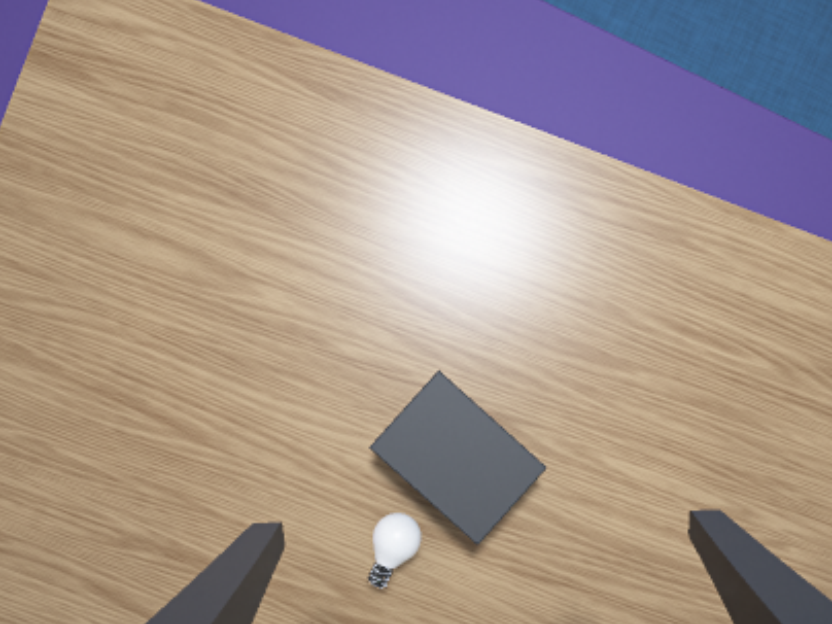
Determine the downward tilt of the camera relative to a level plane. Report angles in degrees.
roughly 83°
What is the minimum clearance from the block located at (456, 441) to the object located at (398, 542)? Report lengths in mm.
roughly 17 mm
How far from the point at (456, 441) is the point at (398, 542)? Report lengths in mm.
roughly 64 mm
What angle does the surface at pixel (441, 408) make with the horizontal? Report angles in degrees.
roughly 0°
